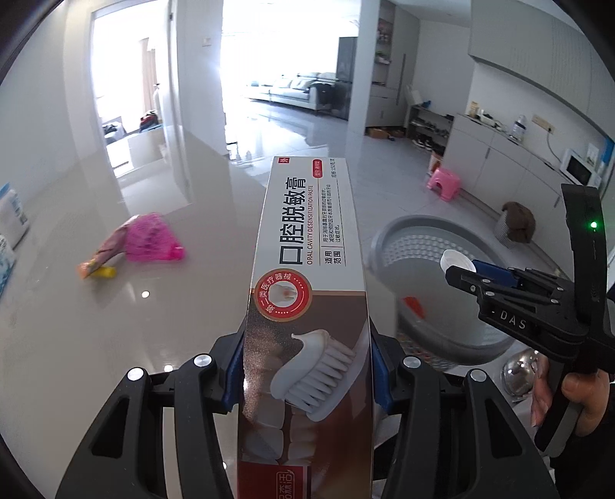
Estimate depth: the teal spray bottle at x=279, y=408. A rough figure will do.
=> not in the image
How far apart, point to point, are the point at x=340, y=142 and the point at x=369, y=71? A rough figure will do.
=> 1262 mm
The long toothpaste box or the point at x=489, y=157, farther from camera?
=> the point at x=489, y=157
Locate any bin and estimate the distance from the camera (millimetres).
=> x=384, y=234, 338 mm
